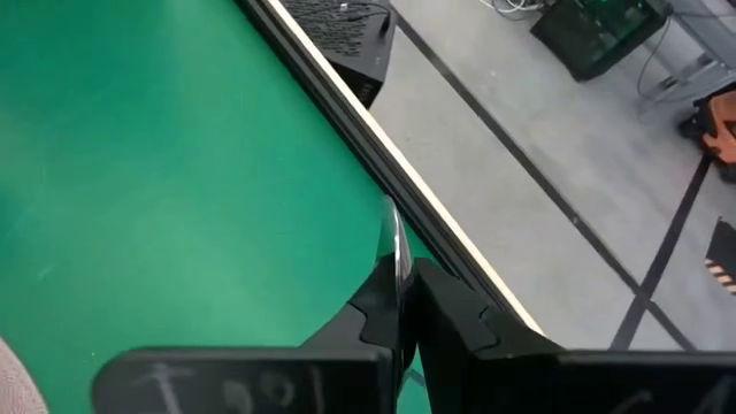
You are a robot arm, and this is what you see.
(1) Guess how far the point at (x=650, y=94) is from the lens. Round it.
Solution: roughly 245 centimetres
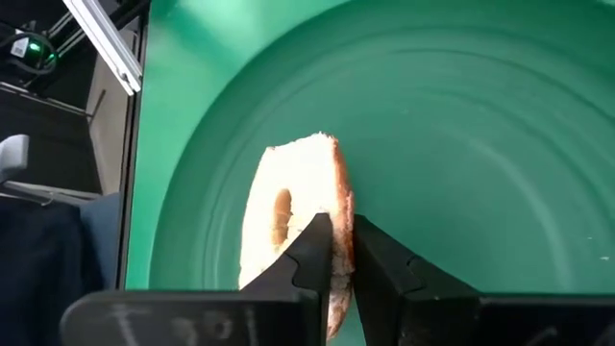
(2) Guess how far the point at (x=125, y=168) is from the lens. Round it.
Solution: roughly 32 centimetres
